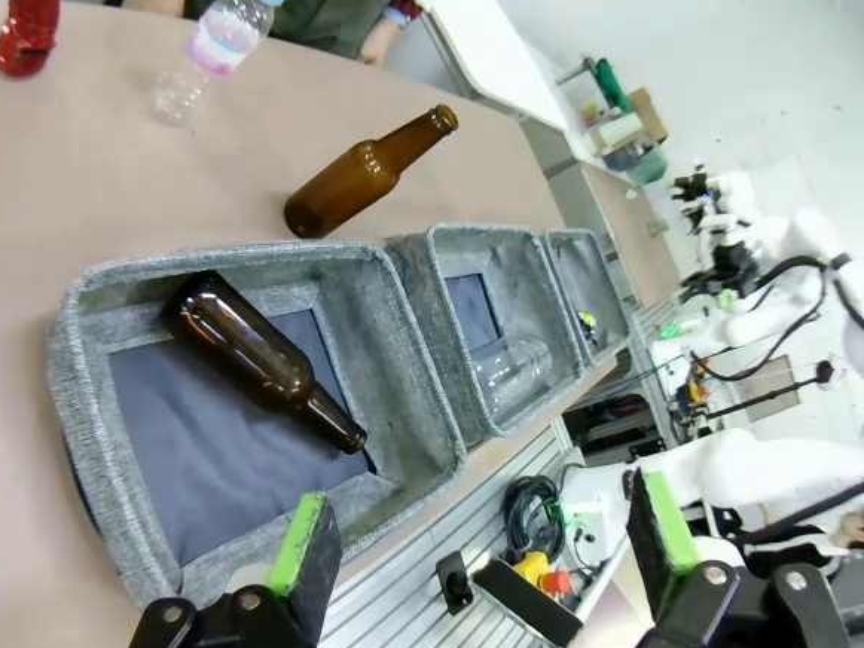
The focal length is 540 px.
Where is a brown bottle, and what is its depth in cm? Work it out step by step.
Location: (363, 174)
Endpoints: (354, 147), (387, 191)
Size in pixels = sqrt((387 - 354)^2 + (191 - 147)^2) = 55 px
Real size: about 4.9 cm
Distance from the camera = focal length * real size / size in pixels = 540 * 4.9 / 55 = 48.1 cm
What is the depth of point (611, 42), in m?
2.643
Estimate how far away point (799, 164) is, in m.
2.362
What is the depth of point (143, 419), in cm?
34.5
